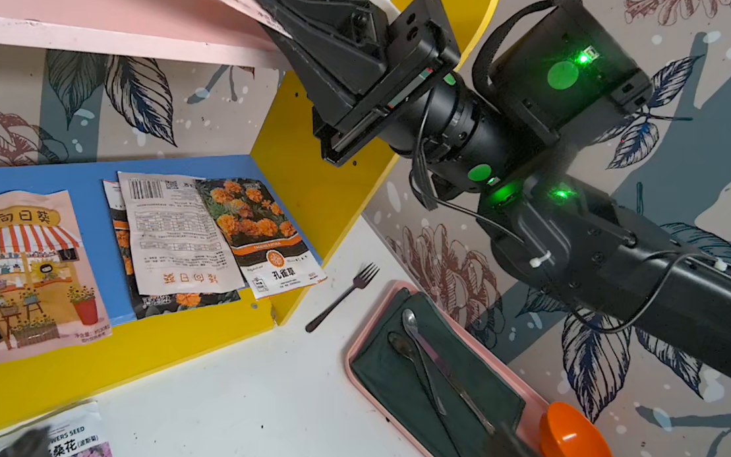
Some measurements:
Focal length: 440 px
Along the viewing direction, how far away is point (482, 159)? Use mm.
The depth is 306 mm.

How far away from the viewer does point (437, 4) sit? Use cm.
I'd estimate 26 cm.

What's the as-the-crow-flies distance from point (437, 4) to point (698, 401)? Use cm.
My estimate is 72 cm.

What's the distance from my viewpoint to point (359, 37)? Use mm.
About 258 mm from the camera.

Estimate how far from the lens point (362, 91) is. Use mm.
Close to 249 mm.

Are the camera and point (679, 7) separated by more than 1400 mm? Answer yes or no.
no

